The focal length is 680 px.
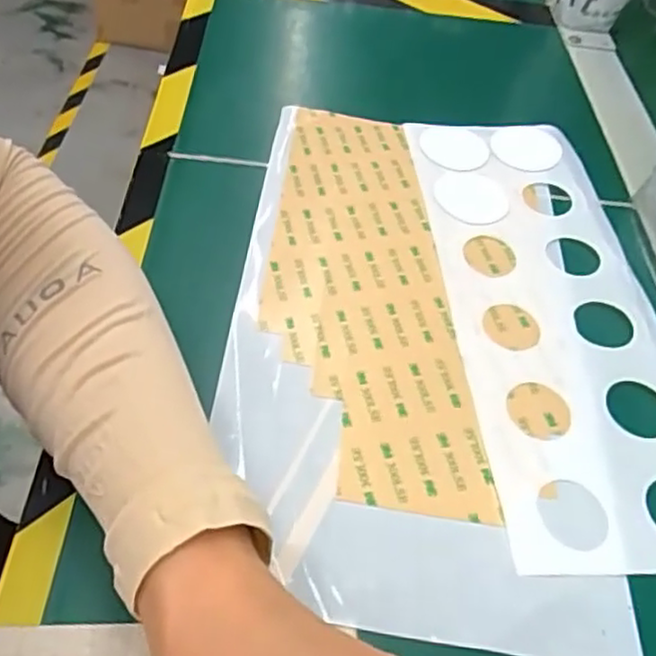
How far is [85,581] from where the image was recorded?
0.245 meters

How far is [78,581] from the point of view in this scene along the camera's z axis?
9.64 inches

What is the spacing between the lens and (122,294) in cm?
26.1

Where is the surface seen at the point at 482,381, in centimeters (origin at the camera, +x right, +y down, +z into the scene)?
(7.1, 2.4, 32.9)

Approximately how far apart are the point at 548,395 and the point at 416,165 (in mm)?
167

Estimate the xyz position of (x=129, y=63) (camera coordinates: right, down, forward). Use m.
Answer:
(-0.531, -0.708, 1.731)

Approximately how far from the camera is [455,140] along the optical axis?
1.433 ft

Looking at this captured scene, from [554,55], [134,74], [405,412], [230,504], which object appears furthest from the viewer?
[134,74]

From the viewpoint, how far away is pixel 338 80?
58.1 centimetres

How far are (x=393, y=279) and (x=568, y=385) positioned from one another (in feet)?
0.317

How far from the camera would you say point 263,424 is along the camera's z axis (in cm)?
29.6

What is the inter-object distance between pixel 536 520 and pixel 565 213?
0.194 m

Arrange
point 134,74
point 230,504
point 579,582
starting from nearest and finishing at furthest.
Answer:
point 230,504 → point 579,582 → point 134,74

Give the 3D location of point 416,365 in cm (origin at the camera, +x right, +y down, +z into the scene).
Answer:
(4.1, 1.6, 32.8)

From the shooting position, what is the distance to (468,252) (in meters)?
0.380

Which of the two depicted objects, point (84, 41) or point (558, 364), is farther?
point (84, 41)

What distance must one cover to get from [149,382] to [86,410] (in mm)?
23

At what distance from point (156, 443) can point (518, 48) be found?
48.1 cm

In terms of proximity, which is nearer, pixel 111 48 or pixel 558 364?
pixel 558 364

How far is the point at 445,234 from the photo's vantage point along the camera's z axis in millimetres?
385

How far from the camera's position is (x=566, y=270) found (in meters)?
0.381

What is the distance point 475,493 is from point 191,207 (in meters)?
0.216

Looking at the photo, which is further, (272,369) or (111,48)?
(111,48)
